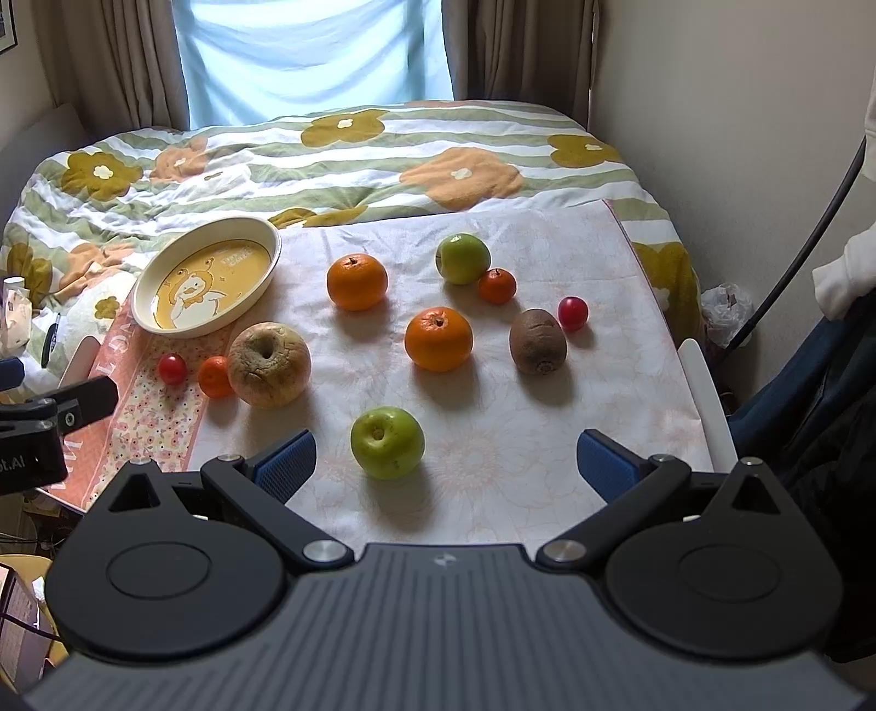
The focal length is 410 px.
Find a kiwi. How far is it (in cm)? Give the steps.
Pixel: (536, 339)
Opposite edges: (510, 346), (564, 337)
Size in pixels = √((564 − 510)² + (346 − 337)²) = 55 px
Actual size ≈ 4.8 cm
Distance = focal length × actual size / size in pixels = 410 × 4.8 / 55 = 35.8 cm
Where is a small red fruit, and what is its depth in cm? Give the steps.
Pixel: (573, 312)
Opposite edges: (573, 296), (573, 331)
Size in pixels = 331 − 296 = 35 px
Actual size ≈ 3.3 cm
Distance = focal length × actual size / size in pixels = 410 × 3.3 / 35 = 38.7 cm
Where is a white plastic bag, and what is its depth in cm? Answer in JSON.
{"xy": [728, 307], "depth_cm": 75.8}
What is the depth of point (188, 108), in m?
1.31
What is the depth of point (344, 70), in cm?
135.4
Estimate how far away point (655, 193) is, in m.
1.06
